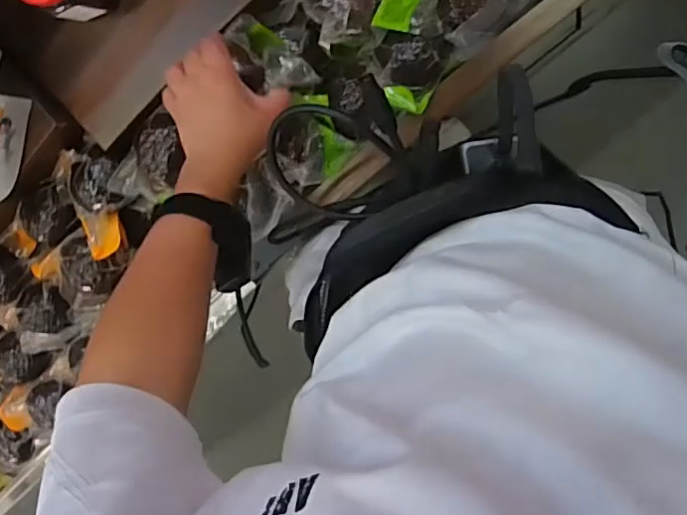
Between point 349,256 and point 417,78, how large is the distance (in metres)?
0.329

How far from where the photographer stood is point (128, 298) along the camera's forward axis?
1.288ft

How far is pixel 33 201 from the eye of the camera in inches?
27.06

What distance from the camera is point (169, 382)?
1.242ft

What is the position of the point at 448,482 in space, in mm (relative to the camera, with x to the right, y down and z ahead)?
(37, 76, 198)

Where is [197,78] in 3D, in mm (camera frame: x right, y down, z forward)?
(-128, -165, 528)

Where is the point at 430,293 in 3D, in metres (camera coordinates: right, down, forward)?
(0.046, 0.018, 0.320)

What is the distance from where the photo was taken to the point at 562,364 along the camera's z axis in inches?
9.07

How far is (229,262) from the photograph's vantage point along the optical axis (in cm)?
52.8

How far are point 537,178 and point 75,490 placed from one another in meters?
0.322

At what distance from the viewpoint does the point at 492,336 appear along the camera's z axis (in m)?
0.260

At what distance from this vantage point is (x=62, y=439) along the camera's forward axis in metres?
0.308

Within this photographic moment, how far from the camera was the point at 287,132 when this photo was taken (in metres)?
0.628

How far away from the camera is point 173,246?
0.426 m
